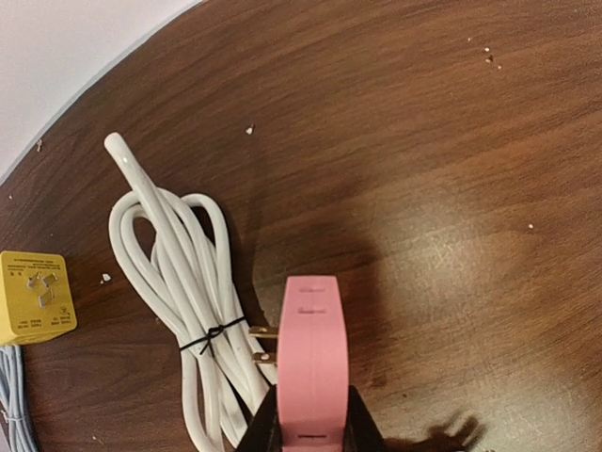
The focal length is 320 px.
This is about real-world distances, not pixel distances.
**Question:** Measure pixel [67, 360] to pixel [312, 411], straight line. A rough figure will do.
**Answer:** 25 centimetres

**Question:** Measure pixel [340, 441] to pixel [386, 404], straight line. A rough figure will do.
**Answer:** 8 centimetres

**Question:** Measure pixel [43, 131] to pixel [368, 126], straight line. A rough figure will do.
**Answer:** 32 centimetres

**Question:** distance camera pixel [43, 131]
A rough figure will do.
**Answer:** 24 centimetres

